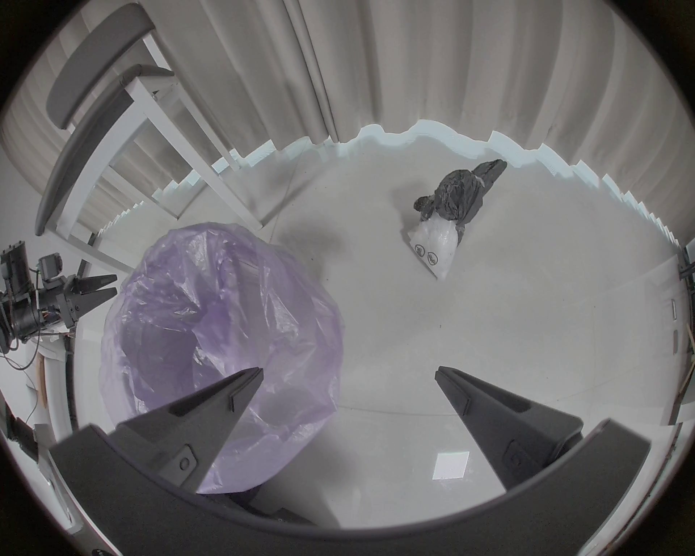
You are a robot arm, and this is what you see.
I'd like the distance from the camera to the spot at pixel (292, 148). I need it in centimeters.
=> Estimated at 57.8 cm.
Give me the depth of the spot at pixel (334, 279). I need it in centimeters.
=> Around 37.3 cm.
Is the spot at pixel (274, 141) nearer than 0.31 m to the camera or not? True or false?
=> False.
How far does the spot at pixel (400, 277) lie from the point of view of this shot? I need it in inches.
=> 13.7 in.
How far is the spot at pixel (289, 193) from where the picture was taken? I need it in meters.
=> It's about 0.489 m away.
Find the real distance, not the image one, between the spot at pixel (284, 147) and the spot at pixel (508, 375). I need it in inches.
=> Roughly 33.5 in in a straight line.
